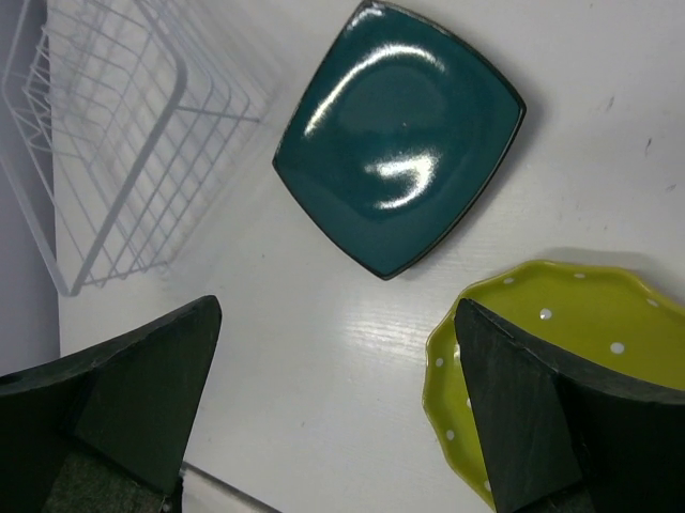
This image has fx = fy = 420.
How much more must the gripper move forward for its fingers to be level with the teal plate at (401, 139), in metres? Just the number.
0.203

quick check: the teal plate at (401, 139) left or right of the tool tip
right

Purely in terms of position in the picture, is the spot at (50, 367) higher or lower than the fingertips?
lower

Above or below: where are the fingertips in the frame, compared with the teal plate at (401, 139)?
below

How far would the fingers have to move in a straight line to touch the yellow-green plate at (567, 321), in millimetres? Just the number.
205

